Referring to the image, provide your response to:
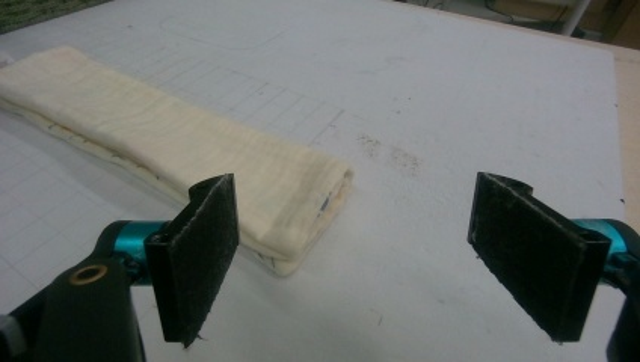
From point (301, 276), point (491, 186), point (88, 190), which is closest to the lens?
point (491, 186)

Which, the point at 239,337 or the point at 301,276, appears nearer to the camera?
the point at 239,337

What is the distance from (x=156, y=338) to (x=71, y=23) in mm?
415

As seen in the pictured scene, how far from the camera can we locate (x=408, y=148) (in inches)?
9.25

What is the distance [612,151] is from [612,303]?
0.131m

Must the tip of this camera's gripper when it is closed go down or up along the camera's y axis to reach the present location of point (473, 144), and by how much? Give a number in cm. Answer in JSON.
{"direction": "up", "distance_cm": 3.6}

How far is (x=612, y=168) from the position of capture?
0.224 meters

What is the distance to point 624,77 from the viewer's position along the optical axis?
31.1 centimetres

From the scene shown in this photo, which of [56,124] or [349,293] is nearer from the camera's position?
[349,293]

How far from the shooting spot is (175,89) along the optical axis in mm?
285

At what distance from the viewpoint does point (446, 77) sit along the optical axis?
0.305 metres

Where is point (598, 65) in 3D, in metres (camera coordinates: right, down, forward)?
(0.280, -0.117, 0.326)

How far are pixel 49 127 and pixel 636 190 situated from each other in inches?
15.91

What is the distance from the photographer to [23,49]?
1.116ft

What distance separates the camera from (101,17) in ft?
1.314

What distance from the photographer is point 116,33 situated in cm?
36.6

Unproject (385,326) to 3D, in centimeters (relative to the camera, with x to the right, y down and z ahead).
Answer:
(3.1, 6.7, 15.0)

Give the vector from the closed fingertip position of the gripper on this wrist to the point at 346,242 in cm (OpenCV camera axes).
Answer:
(0.6, 2.5, 6.9)

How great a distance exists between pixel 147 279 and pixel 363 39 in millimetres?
349

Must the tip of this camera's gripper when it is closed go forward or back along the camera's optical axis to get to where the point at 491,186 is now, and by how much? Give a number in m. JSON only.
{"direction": "back", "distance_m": 0.020}

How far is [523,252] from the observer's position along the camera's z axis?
79 millimetres

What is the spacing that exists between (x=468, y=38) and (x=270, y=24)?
0.228 meters

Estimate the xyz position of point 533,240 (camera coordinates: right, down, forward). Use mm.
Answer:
(50, 14, 76)

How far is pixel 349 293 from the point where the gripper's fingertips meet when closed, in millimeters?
67

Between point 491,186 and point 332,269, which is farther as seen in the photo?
point 332,269

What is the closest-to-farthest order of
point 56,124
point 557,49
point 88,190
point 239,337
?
point 239,337 → point 88,190 → point 56,124 → point 557,49

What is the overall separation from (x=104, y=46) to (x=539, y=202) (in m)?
0.415
